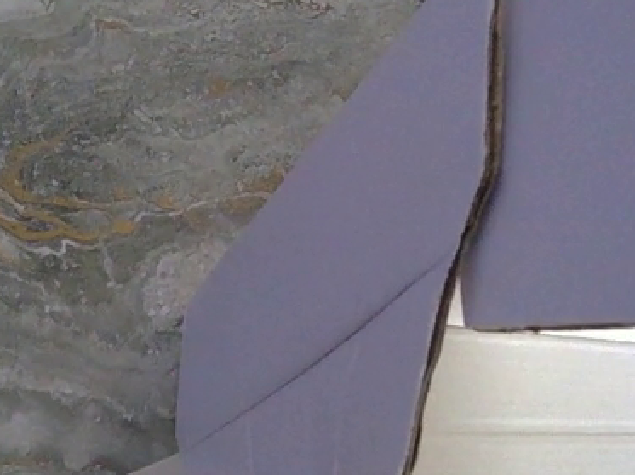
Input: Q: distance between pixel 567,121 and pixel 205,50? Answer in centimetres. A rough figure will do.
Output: 19 centimeters
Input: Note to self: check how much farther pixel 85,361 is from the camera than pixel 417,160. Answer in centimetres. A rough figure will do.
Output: 10 centimeters
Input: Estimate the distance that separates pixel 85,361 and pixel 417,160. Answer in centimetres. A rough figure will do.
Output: 13 centimeters
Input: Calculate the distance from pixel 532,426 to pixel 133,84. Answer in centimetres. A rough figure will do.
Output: 18 centimeters
